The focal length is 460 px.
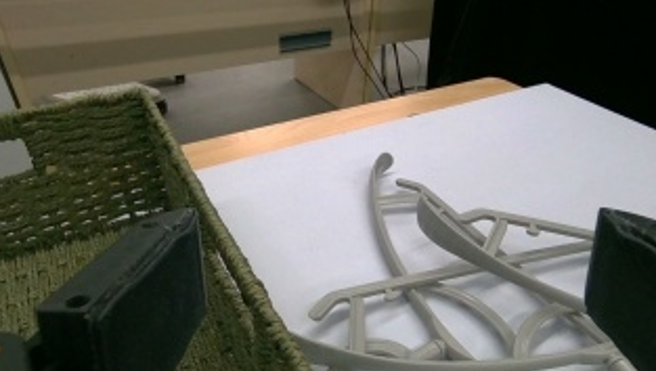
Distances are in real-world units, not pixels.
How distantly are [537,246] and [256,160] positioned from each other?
0.959 feet

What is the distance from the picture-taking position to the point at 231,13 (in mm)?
1481

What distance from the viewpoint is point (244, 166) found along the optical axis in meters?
0.48

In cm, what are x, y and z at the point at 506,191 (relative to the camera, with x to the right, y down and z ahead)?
(18.5, 0.7, 46.5)

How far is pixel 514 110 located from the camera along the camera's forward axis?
63.8 cm

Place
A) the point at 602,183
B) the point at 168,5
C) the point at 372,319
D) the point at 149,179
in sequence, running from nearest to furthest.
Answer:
1. the point at 372,319
2. the point at 149,179
3. the point at 602,183
4. the point at 168,5

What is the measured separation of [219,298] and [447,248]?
0.607 ft

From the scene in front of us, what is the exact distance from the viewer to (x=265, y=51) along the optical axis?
5.311ft

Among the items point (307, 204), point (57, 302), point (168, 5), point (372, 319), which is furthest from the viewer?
point (168, 5)

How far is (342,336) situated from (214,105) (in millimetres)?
1845

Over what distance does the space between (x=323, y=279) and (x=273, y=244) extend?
0.06m

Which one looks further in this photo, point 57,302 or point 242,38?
point 242,38

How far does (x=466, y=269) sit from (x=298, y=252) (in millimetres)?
136

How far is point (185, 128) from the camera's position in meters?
1.83

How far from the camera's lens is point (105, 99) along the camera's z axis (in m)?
0.34

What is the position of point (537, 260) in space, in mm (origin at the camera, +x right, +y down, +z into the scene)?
(177, 64, 374)

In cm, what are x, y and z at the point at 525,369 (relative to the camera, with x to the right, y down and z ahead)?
(12.3, 11.5, 27.3)

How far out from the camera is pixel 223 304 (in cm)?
26.9

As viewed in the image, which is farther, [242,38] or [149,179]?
[242,38]

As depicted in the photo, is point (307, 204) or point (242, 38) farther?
point (242, 38)

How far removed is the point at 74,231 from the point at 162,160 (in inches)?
4.27

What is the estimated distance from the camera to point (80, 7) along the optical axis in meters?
1.25

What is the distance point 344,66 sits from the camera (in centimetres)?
193.7
